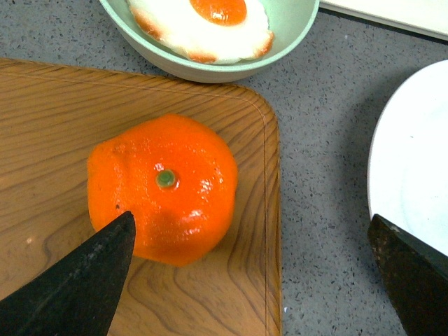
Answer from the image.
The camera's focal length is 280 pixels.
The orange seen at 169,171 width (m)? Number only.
0.066
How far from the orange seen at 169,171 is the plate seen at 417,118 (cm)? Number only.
19.4
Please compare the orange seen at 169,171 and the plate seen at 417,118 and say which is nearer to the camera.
orange
